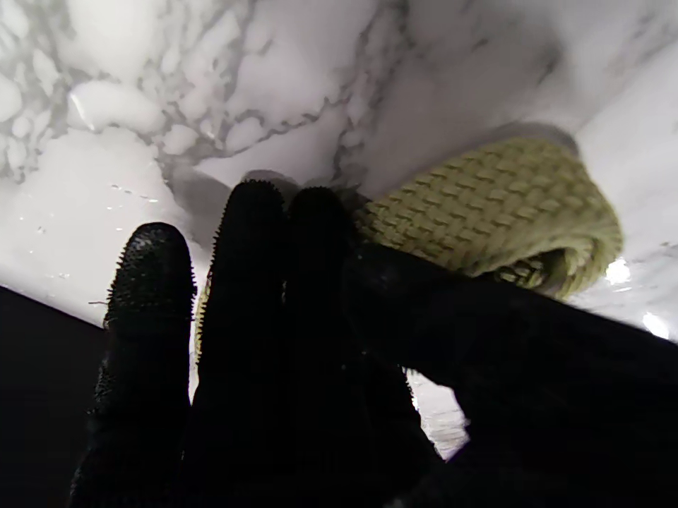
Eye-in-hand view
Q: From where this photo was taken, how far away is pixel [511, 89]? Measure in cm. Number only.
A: 10.2
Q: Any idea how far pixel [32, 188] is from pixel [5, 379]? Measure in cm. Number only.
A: 8.3
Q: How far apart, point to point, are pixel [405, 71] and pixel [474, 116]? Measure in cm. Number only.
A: 2.5
